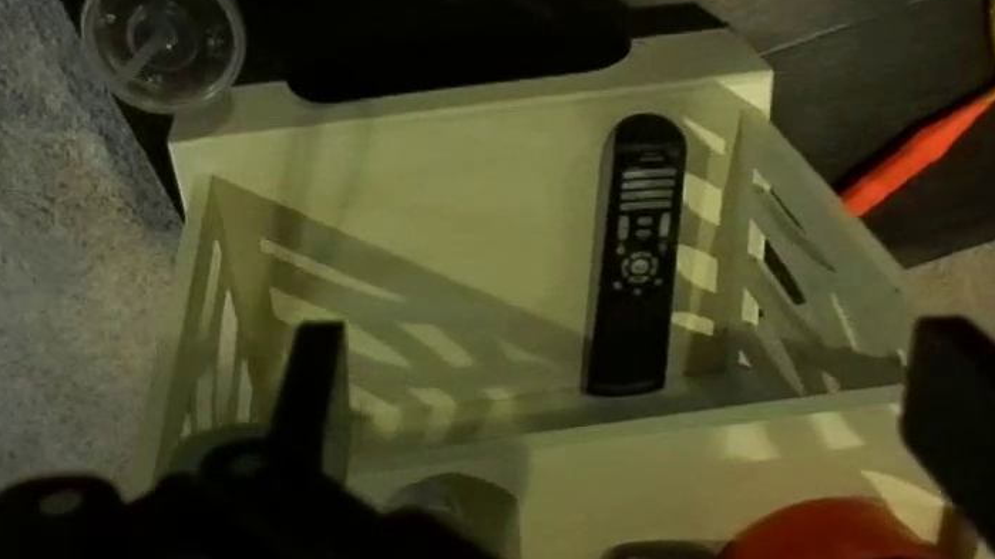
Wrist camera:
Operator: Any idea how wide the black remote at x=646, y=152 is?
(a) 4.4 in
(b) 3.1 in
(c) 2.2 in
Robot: c
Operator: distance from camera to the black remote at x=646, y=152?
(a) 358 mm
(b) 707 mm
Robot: b
